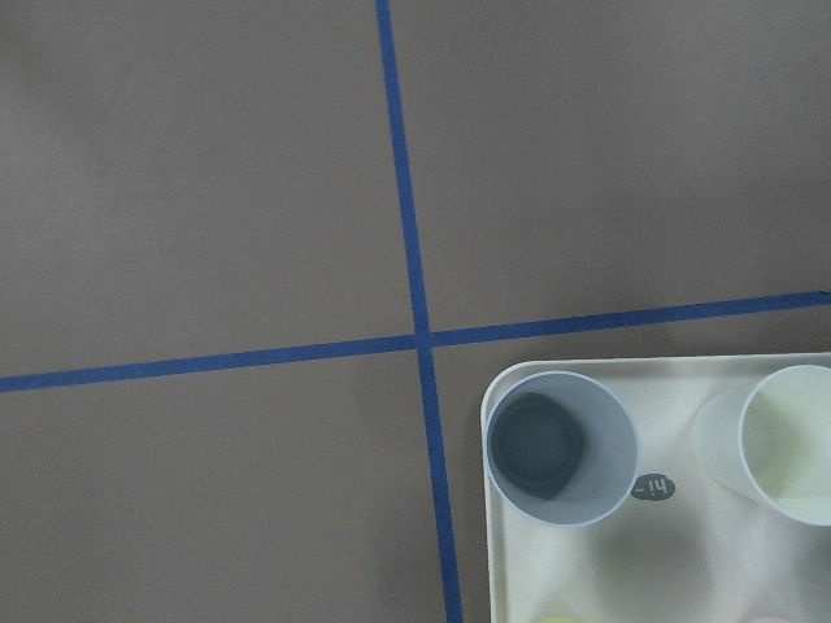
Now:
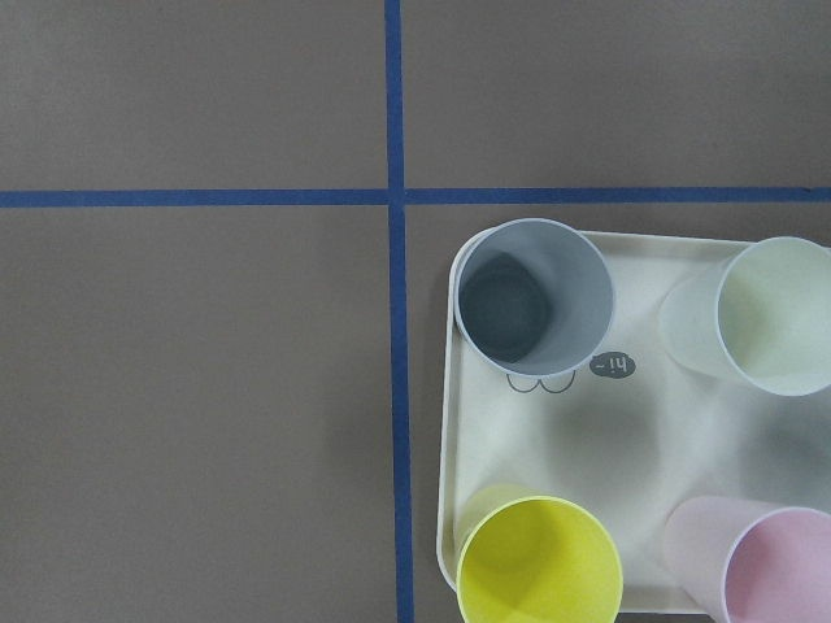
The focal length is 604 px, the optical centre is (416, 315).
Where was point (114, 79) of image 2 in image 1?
[163, 261]
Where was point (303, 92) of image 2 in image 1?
[331, 254]
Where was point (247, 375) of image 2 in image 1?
[297, 527]
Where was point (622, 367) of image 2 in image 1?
[662, 489]
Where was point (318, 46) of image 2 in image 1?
[341, 211]
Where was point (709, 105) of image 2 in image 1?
[714, 223]
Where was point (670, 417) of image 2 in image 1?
[717, 536]
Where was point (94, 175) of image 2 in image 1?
[149, 349]
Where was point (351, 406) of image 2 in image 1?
[398, 550]
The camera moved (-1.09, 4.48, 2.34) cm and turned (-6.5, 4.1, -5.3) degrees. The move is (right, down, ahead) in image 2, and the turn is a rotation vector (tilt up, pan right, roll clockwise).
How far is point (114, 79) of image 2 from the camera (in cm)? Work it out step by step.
Match in image 1: (163, 261)
Lens distortion: small
With the camera's turn undone = (163, 261) rotated by (6.5, -4.1, 5.3) degrees = (115, 161)
Disparity in y = 161 − 79 = 82 px
Pixels from centre = 161 − 315 = -154 px
Depth = (focal length × move down − pixels from centre × move ahead) ÷ disparity = (604 × 4.48 − (-154) × 2.34) ÷ 82 = (2705.92 − (-360.36)) ÷ 82 = 3066.28 ÷ 82 = 37.4 cm
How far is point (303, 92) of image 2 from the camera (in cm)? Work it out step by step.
Match in image 1: (331, 254)
Lens distortion: small
With the camera's turn undone = (331, 254) rotated by (6.5, -4.1, 5.3) degrees = (294, 173)
Disparity in y = 173 − 92 = 81 px
Pixels from centre = 173 − 315 = -142 px
Depth = (focal length × move down − pixels from centre × move ahead) ÷ disparity = (604 × 4.48 − (-142) × 2.34) ÷ 81 = (2705.92 − (-332.28)) ÷ 81 = 3038.2 ÷ 81 = 37.5 cm
